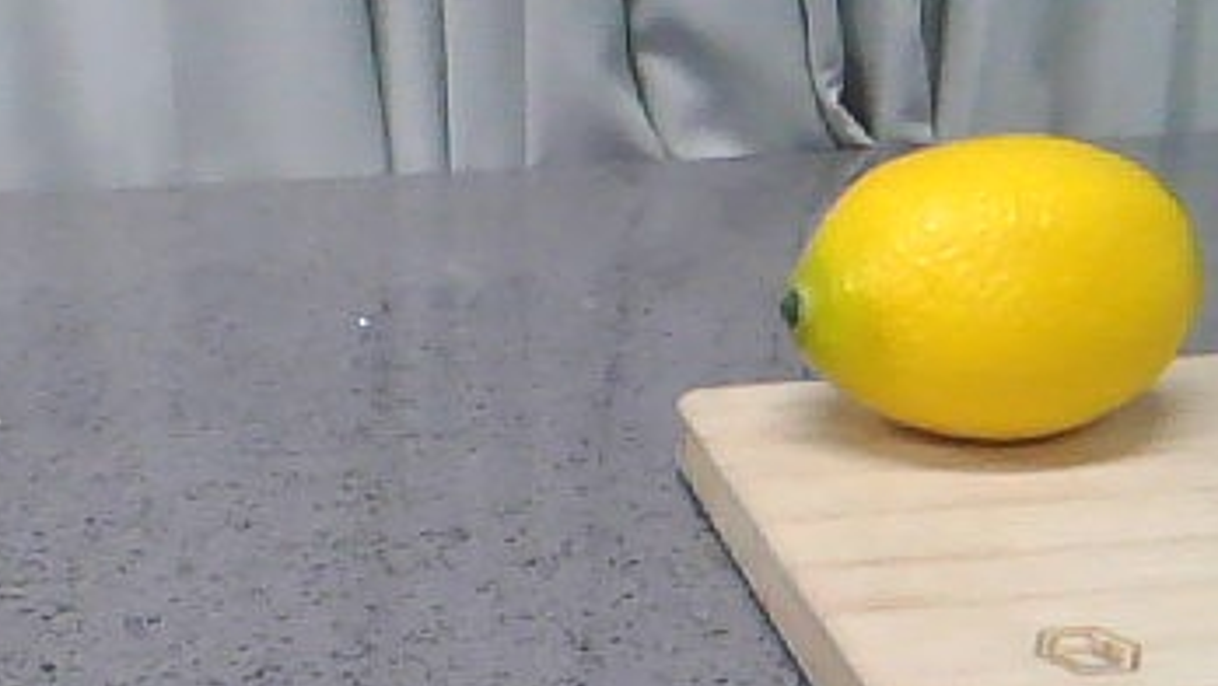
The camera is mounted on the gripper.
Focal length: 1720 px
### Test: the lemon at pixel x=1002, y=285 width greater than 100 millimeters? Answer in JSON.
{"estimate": false}

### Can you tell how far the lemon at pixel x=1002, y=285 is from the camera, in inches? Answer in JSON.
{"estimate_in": 13.6}

